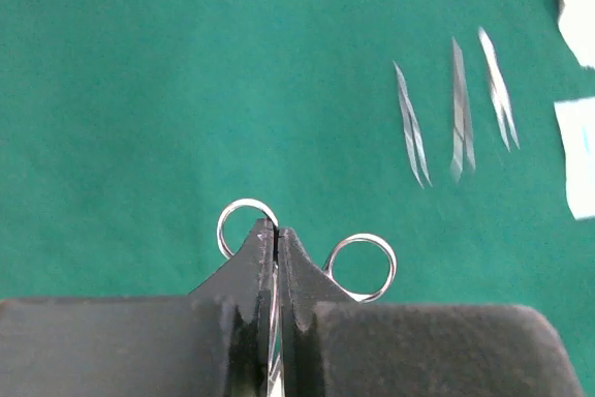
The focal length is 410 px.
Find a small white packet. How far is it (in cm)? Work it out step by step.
Pixel: (577, 116)
Edges: (578, 99), (578, 218)
Apparent size = 218 - 99 = 119 px
Actual size ≈ 10.8 cm
Depth = focal length · actual size / apparent size = 410 · 10.8 / 119 = 37.2 cm
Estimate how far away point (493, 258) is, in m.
0.35
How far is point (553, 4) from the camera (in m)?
0.37
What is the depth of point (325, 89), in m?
0.34
